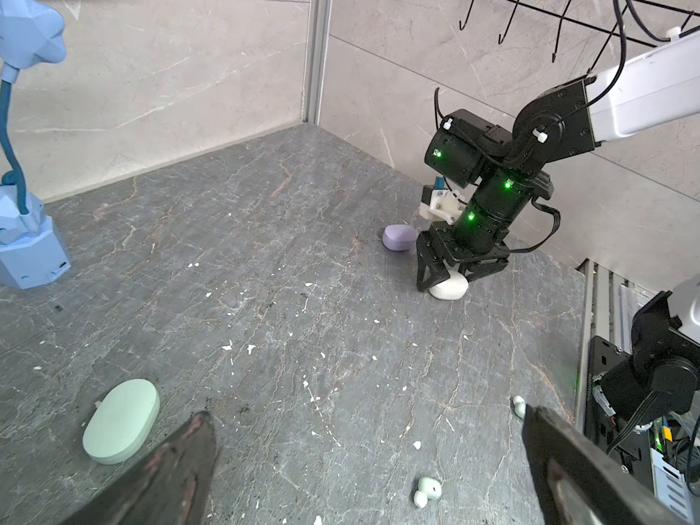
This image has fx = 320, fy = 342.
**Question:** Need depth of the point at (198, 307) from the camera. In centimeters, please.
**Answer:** about 39.2 centimeters

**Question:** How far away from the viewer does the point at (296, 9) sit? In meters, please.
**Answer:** about 0.658 meters

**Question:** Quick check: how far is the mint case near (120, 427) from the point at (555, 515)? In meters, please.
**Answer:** about 0.317 meters

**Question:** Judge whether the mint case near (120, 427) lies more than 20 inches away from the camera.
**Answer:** no

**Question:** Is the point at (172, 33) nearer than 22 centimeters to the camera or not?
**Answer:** no

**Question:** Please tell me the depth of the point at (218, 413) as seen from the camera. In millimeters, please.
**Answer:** about 319 millimeters

